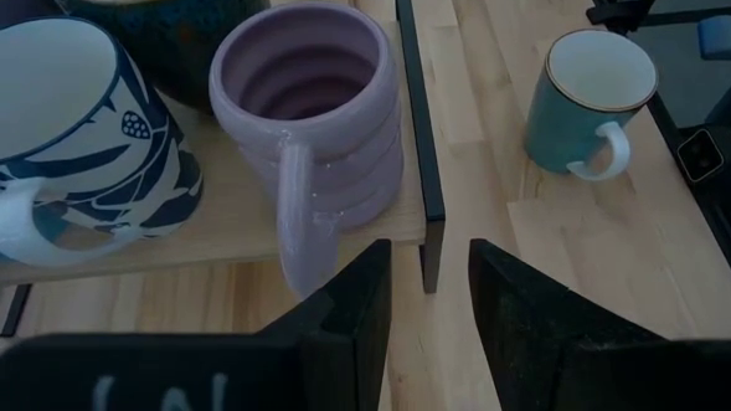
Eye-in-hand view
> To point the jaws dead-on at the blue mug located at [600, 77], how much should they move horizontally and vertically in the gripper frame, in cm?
right 16.3 centimeters and up 3.0 centimeters
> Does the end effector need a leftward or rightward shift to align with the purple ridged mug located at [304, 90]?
left
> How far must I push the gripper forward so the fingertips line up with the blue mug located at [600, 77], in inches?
around 10.4 inches
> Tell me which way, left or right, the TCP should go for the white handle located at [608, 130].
right
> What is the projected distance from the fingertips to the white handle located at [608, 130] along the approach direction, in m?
around 0.244 meters
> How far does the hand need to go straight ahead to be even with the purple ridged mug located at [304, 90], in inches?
around 5.6 inches
